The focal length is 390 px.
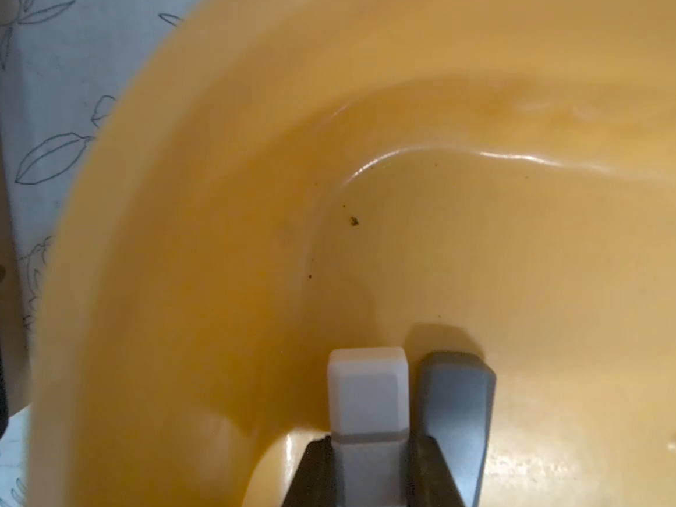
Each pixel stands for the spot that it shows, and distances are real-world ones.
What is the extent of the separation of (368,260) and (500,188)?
3.4 centimetres

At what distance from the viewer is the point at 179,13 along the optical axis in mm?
91

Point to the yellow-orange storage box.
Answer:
(224, 122)

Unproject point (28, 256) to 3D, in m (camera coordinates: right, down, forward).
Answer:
(-0.075, 0.000, 0.101)

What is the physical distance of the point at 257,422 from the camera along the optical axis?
10.2cm

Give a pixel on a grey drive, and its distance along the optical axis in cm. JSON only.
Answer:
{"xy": [457, 407], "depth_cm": 9.5}

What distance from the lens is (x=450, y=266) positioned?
0.303 feet

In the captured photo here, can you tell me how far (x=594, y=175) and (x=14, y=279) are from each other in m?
0.139

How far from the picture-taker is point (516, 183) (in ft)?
0.286

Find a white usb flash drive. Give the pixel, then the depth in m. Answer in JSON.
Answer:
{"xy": [367, 401], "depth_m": 0.081}

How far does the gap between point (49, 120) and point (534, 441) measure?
5.50 inches

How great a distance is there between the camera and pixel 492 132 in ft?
0.277

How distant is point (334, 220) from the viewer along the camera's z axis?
0.303 ft

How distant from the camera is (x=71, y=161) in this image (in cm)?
9.7

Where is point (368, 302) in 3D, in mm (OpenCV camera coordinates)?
(8, 11, 95)

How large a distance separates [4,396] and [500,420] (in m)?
0.117

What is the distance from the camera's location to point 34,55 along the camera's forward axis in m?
0.094
